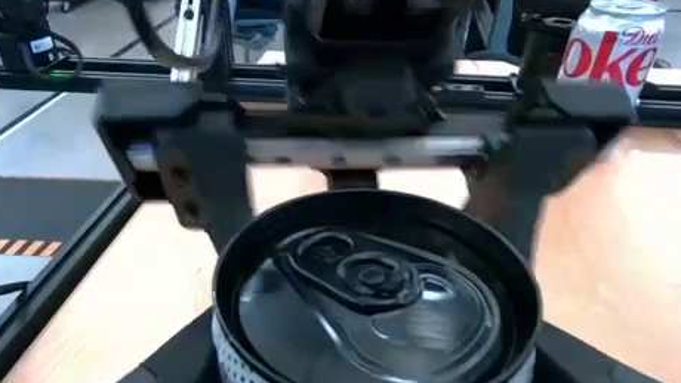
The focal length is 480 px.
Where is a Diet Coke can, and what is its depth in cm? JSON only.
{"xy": [612, 48], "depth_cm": 37.2}
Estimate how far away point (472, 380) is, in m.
0.07
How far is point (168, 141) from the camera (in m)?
0.15
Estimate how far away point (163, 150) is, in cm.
14.8
